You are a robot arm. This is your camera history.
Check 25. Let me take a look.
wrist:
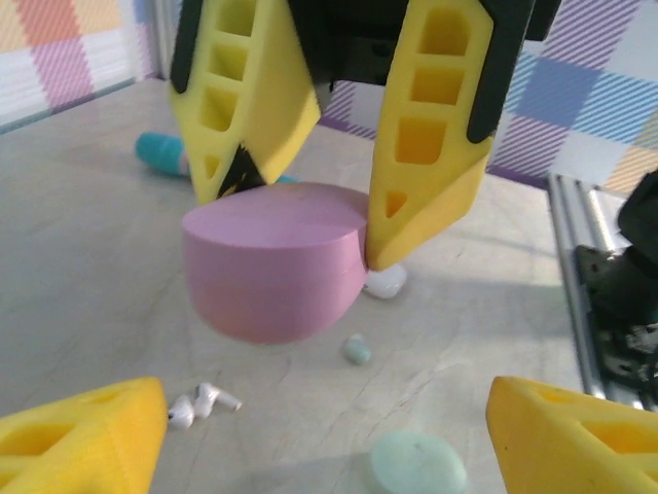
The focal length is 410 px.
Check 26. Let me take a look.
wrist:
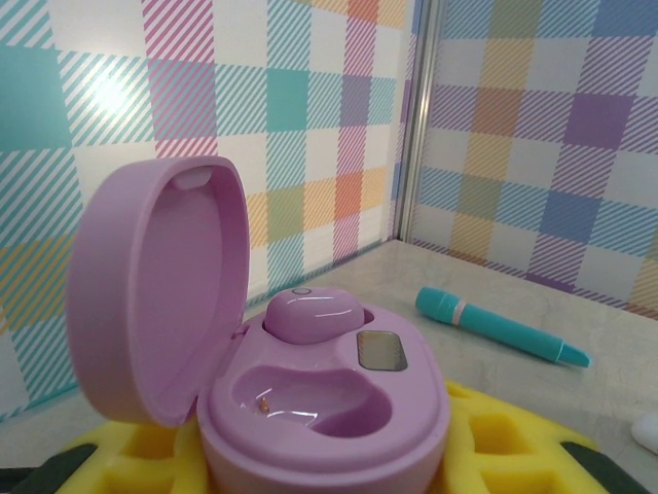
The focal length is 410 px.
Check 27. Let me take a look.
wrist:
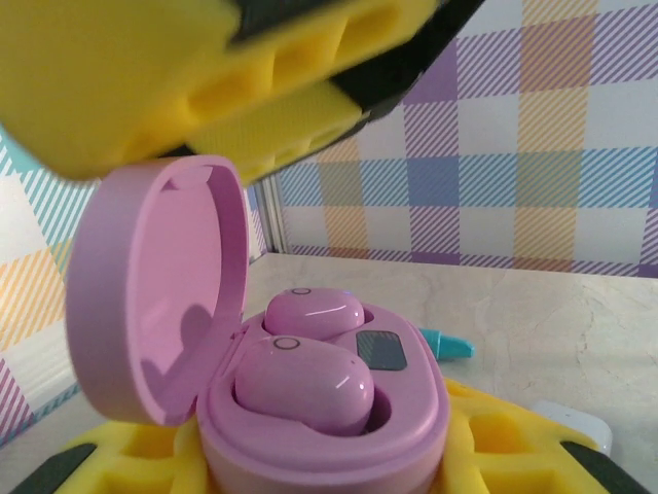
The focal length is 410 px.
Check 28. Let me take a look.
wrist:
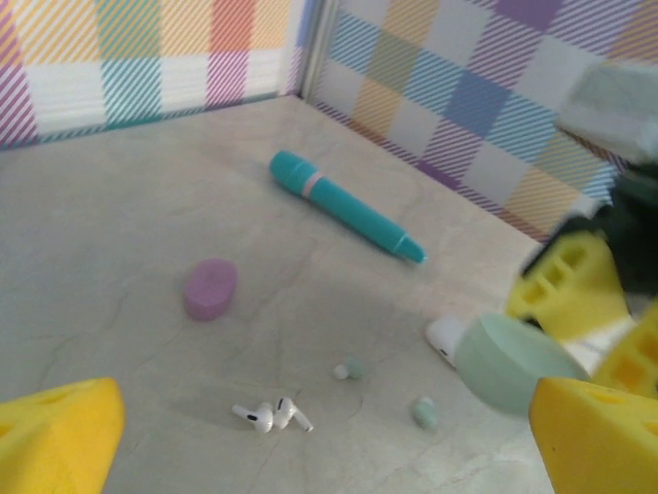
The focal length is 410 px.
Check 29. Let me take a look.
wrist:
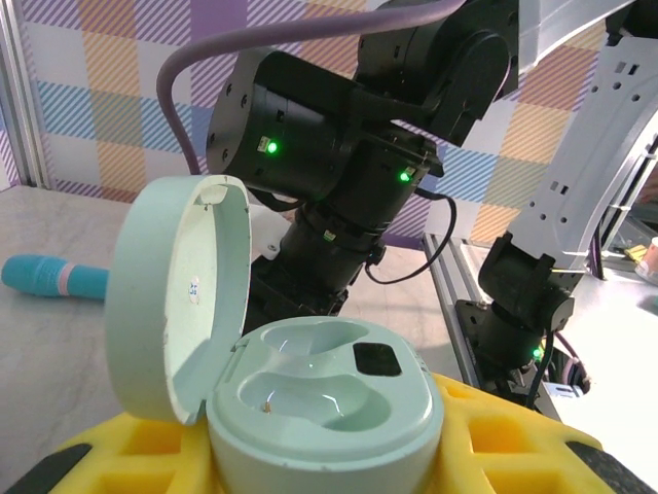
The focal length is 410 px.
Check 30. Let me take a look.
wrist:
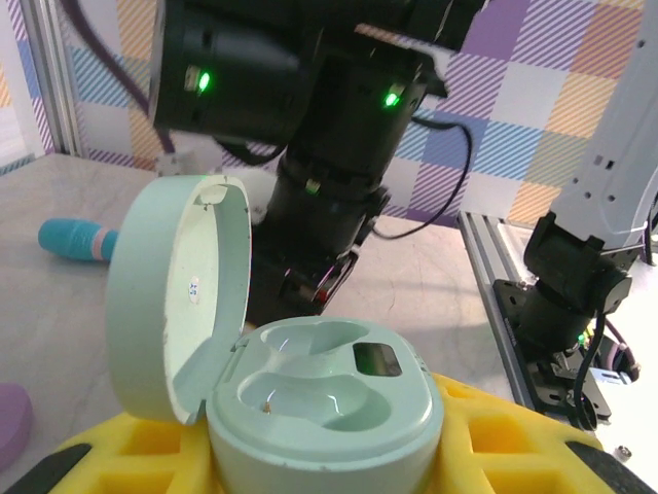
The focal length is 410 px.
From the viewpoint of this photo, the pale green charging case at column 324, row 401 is 65 millimeters away.
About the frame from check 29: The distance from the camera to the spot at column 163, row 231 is 50 millimeters.
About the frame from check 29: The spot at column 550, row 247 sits 371 millimeters from the camera.
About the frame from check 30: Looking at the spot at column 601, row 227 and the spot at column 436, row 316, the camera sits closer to the spot at column 601, row 227.
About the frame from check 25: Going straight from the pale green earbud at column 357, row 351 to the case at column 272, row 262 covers 269 millimeters.
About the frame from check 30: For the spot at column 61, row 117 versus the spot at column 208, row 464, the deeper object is the spot at column 61, row 117.
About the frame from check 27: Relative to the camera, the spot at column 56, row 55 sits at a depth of 47 millimeters.
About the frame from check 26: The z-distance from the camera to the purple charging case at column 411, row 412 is 61 millimeters.
